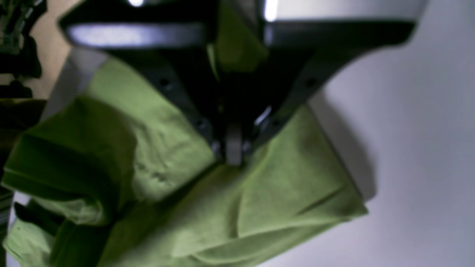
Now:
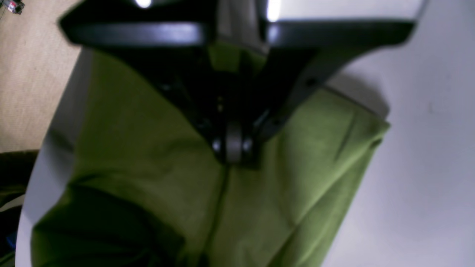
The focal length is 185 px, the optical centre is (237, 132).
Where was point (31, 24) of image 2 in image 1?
out of view
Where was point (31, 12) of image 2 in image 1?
out of view
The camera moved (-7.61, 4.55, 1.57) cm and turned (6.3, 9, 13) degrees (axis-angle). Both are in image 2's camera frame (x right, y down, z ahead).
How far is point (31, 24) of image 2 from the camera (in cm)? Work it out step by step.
In image 1: out of view, so can't triangulate
Depth by eye ≈ 78.3 cm
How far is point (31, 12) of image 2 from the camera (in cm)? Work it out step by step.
In image 1: out of view, so can't triangulate
Depth by eye ≈ 78.0 cm
